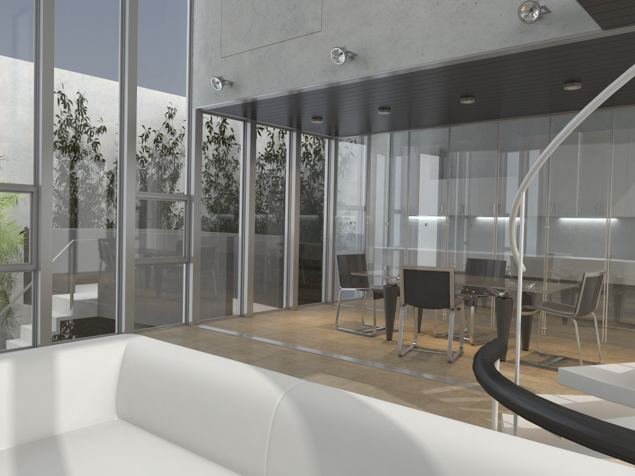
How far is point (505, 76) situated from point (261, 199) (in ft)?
12.7

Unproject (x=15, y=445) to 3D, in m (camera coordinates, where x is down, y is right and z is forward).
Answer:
(0.86, -1.25, 2.27)

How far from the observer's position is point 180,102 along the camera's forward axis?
6.71 meters

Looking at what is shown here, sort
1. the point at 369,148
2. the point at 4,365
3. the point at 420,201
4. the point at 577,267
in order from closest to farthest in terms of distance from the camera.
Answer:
the point at 4,365
the point at 577,267
the point at 420,201
the point at 369,148

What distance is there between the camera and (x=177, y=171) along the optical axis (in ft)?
22.0

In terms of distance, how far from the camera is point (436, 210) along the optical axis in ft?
25.2

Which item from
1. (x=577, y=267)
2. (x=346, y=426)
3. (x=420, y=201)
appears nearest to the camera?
(x=346, y=426)

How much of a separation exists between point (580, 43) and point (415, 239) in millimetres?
4144

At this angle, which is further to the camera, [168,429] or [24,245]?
[24,245]

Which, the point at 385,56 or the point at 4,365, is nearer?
the point at 4,365

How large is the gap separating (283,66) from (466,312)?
3.64 m

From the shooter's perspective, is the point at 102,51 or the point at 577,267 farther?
the point at 577,267

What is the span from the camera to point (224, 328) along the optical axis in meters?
6.70

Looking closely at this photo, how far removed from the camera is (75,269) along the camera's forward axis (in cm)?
579

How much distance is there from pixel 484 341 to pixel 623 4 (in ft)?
12.7

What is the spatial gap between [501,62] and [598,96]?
2946 mm

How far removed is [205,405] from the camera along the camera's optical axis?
7.23 feet

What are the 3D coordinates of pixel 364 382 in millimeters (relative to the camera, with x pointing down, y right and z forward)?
(1200, 390, 4575)

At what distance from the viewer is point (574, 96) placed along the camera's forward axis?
5.73 m

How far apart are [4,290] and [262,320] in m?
3.11

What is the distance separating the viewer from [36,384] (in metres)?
2.37

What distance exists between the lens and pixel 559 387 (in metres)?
4.56

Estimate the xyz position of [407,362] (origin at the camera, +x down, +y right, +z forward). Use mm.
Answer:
(1191, 864, 5267)
